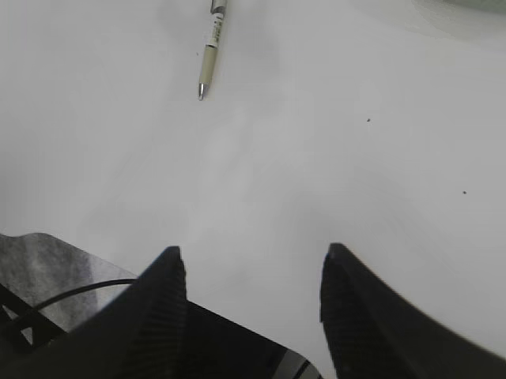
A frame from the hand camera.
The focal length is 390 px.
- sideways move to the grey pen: 3.7 cm to the left.
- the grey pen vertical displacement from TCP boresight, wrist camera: 2.0 cm up.
